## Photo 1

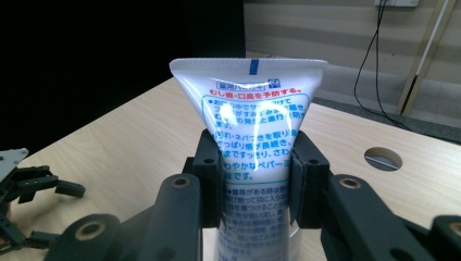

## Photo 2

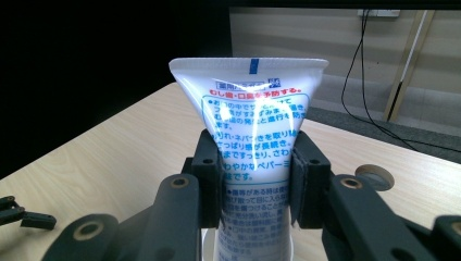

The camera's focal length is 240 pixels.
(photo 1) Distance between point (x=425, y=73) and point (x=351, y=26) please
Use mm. 439
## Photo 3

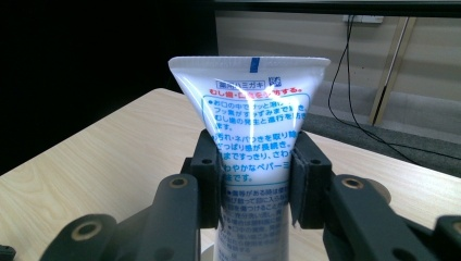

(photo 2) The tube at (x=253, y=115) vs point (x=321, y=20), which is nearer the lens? tube at (x=253, y=115)
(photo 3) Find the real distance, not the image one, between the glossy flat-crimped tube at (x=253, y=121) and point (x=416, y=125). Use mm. 1611
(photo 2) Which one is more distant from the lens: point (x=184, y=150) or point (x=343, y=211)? point (x=184, y=150)
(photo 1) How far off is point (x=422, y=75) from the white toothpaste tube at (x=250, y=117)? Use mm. 1511
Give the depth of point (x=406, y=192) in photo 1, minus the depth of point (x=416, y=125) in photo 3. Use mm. -1008
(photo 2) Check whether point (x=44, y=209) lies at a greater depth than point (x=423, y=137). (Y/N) N.
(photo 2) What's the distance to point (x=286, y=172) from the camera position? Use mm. 86
